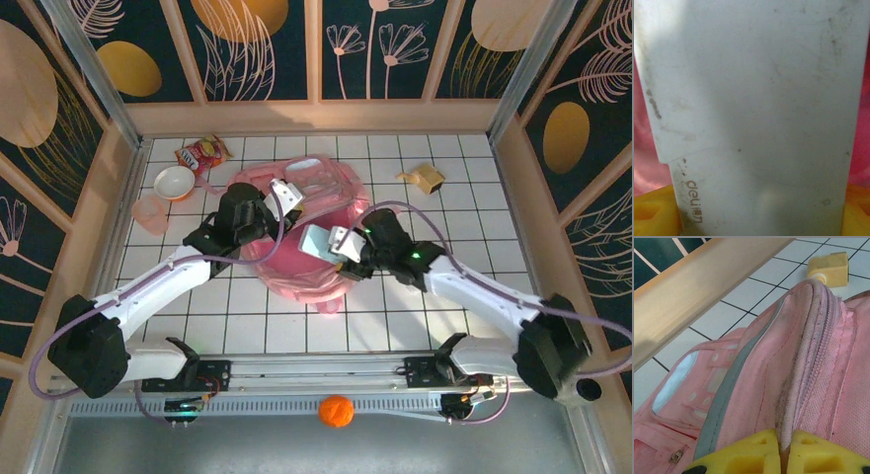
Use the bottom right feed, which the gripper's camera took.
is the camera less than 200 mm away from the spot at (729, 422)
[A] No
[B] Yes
B
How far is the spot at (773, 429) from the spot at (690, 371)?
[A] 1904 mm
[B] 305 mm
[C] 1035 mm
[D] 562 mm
B
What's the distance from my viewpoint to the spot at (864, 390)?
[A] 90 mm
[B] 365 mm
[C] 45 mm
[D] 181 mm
A
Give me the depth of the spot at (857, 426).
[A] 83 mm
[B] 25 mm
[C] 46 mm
A
